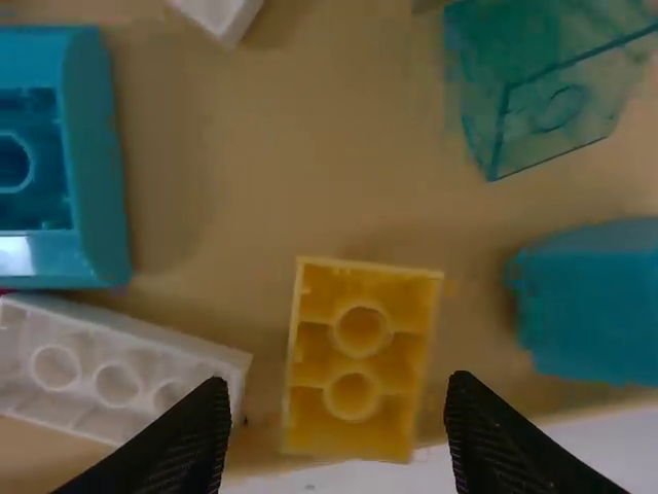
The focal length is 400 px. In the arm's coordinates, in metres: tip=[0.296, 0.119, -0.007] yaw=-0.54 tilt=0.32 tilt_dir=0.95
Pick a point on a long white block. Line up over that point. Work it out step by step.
Long white block: pixel (113, 384)
Going straight down, the gripper lands at: (339, 396)
Error right in the picture ≈ -0.062 m
Error up in the picture ≈ -0.004 m
Picture right, in the arm's axes = (cos(yaw), sin(yaw)) = (cos(-0.54), sin(-0.54)) = (0.858, -0.514)
Picture up, in the arm's axes = (-sin(yaw), cos(yaw)) = (0.514, 0.858)
Move = error right × picture right + error up × picture up = -0.062 × (0.858, -0.514) + (-0.004) × (0.514, 0.858) = (-0.055, 0.028) m
Goal = tip + move = (0.296, 0.119) + (-0.055, 0.028) = (0.241, 0.147) m
Length of the move = √((-0.055)² + 0.028²) = 0.062 m
Lined up already (within 0.02 m)? 0.062 ≥ 0.02, so no
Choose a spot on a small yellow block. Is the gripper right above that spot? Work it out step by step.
Small yellow block: pixel (356, 386)
Going straight down, the gripper lands at: (339, 396)
Error right in the picture ≈ 0.003 m
Error up in the picture ≈ 0.004 m
Picture right, in the arm's axes = (cos(yaw), sin(yaw)) = (cos(-0.54), sin(-0.54)) = (0.858, -0.514)
Picture up, in the arm's axes = (-sin(yaw), cos(yaw)) = (0.514, 0.858)
Move = error right × picture right + error up × picture up = 0.003 × (0.858, -0.514) + 0.004 × (0.514, 0.858) = (0.005, 0.002) m
Goal = tip + move = (0.296, 0.119) + (0.005, 0.002) = (0.301, 0.121) m
Length of the move = √(0.005² + 0.002²) = 0.005 m
Lined up (within 0.02 m)? 0.005 < 0.02, so yes
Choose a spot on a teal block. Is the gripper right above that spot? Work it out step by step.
Teal block: pixel (596, 304)
Going straight down, the gripper lands at: (339, 396)
Error right in the picture ≈ 0.057 m
Error up in the picture ≈ 0.022 m
Picture right, in the arm's axes = (cos(yaw), sin(yaw)) = (cos(-0.54), sin(-0.54)) = (0.858, -0.514)
Picture up, in the arm's axes = (-sin(yaw), cos(yaw)) = (0.514, 0.858)
Move = error right × picture right + error up × picture up = 0.057 × (0.858, -0.514) + 0.022 × (0.514, 0.858) = (0.060, -0.010) m
Goal = tip + move = (0.296, 0.119) + (0.060, -0.010) = (0.356, 0.109) m
Length of the move = √(0.060² + (-0.010)²) = 0.061 m
Lined up (within 0.02 m)? 0.061 ≥ 0.02, so no
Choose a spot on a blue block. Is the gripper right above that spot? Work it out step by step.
Blue block: pixel (99, 174)
Going straight down, the gripper lands at: (339, 396)
Error right in the picture ≈ -0.058 m
Error up in the picture ≈ 0.052 m
Picture right, in the arm's axes = (cos(yaw), sin(yaw)) = (cos(-0.54), sin(-0.54)) = (0.858, -0.514)
Picture up, in the arm's axes = (-sin(yaw), cos(yaw)) = (0.514, 0.858)
Move = error right × picture right + error up × picture up = -0.058 × (0.858, -0.514) + 0.052 × (0.514, 0.858) = (-0.023, 0.074) m
Goal = tip + move = (0.296, 0.119) + (-0.023, 0.074) = (0.273, 0.193) m
Length of the move = √((-0.023)² + 0.074²) = 0.077 m
Lined up (within 0.02 m)? 0.077 ≥ 0.02, so no
